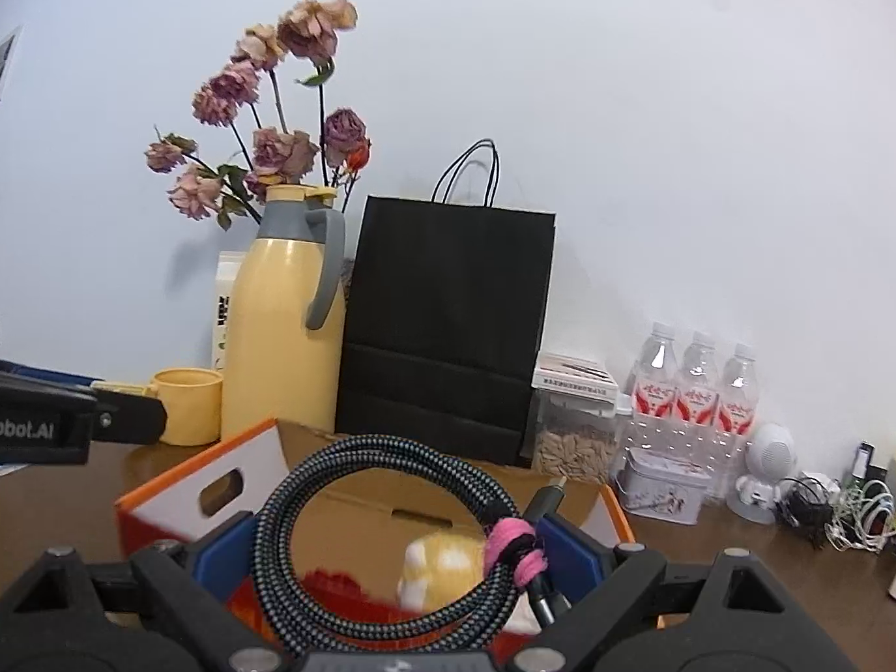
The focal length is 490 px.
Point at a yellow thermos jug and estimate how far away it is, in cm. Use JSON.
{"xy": [281, 371], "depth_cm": 51.2}
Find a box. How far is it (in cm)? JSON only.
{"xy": [661, 488], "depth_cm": 50.7}
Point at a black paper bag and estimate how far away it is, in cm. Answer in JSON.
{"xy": [448, 300], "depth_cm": 58.5}
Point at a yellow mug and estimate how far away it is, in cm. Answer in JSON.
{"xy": [190, 391], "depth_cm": 53.2}
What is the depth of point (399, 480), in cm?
45.7
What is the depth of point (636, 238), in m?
0.583
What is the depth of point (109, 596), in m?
0.076
